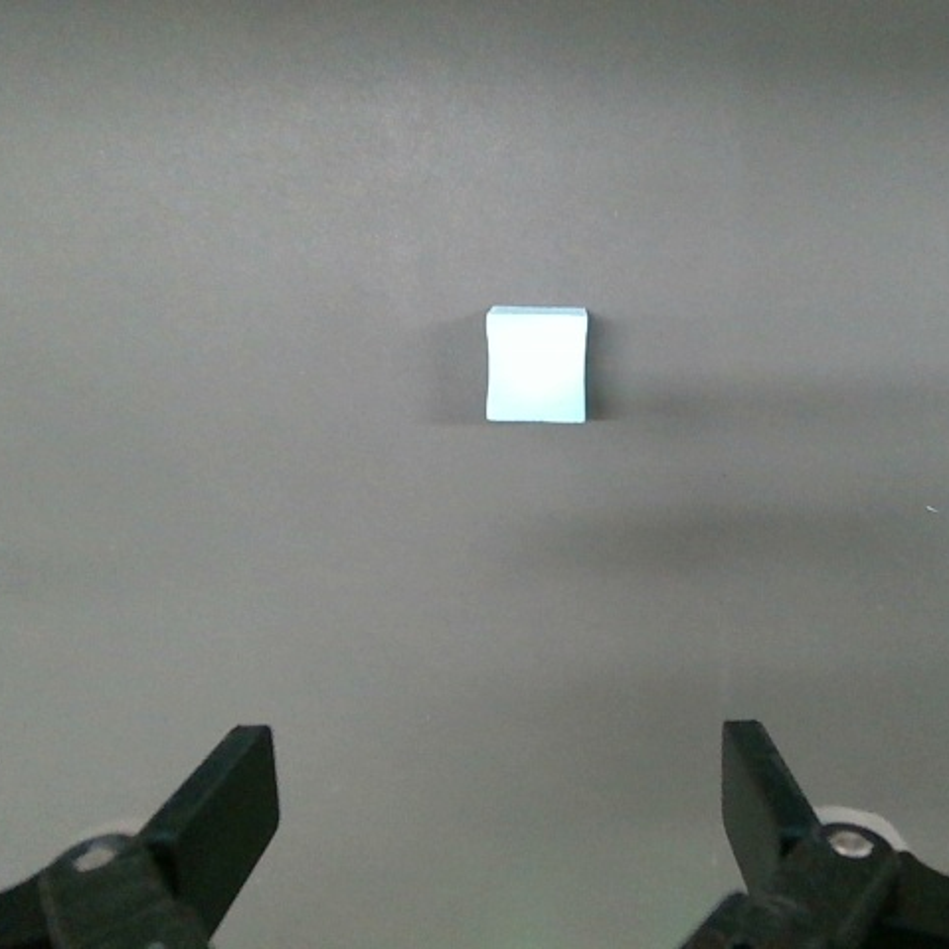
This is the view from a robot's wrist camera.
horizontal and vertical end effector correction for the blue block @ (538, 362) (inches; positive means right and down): (0.1, -4.2)
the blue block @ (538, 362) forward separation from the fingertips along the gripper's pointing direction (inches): 11.3
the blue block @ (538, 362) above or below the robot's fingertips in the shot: above
